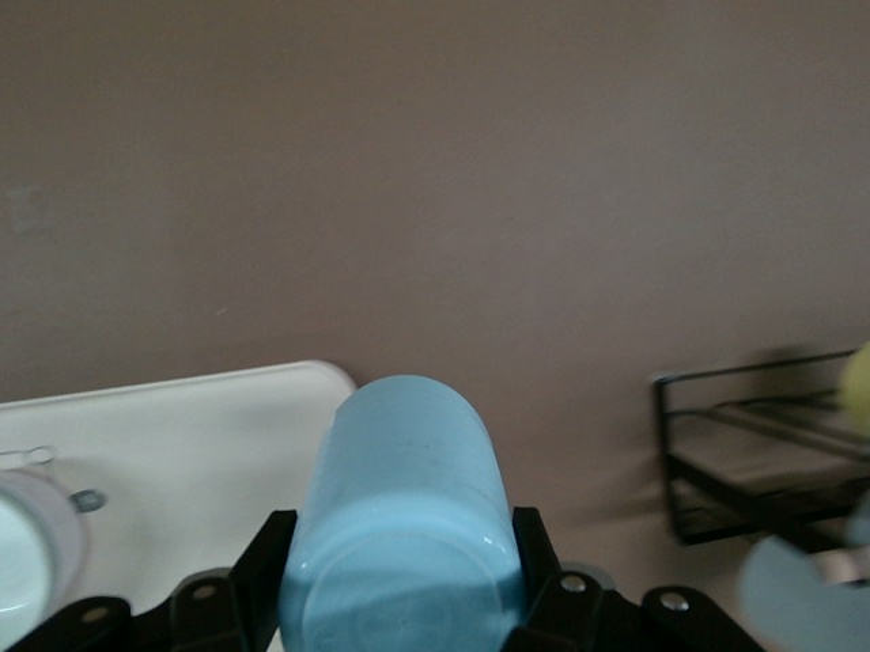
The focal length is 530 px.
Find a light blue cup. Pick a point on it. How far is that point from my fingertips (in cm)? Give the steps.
Where the fingertips would meet: pixel (406, 531), depth: about 16.4 cm
Light blue cup: pixel (403, 563), depth: about 11.2 cm
Forward = object depth - fingertip depth = 11.2 - 16.4 = -5.2 cm
Right of the fingertips: about 0.3 cm
Down from the fingertips: about -1.3 cm
Distance = sqrt(forward^2 + right^2 + down^2) = sqrt((-5.2)^2 + 0.3^2 + (-1.3)^2) = 5.4 cm
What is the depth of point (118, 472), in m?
0.371
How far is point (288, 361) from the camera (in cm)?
37.9
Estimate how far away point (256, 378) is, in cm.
37.6
